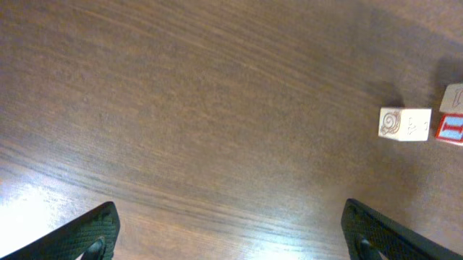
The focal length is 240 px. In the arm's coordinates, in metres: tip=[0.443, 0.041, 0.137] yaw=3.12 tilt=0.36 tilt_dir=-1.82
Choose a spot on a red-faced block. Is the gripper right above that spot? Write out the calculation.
Red-faced block: pixel (449, 133)
Going straight down, the gripper lands at: (219, 147)
Error right in the image ≈ 0.241 m
Error up in the image ≈ 0.016 m
Image right, in the arm's axes = (cos(yaw), sin(yaw)) = (cos(3.12), sin(3.12)) = (-1.000, 0.022)
Image up, in the arm's axes = (-sin(yaw), cos(yaw)) = (-0.022, -1.000)
Move = error right × image right + error up × image up = 0.241 × (-1.000, 0.022) + 0.016 × (-0.022, -1.000) = (-0.241, -0.011) m
New position = tip + move = (0.443, 0.041) + (-0.241, -0.011) = (0.202, 0.030) m
Distance to move = √((-0.241)² + (-0.011)²) = 0.241 m
Lined up (within 0.02 m)? 0.241 ≥ 0.02, so no
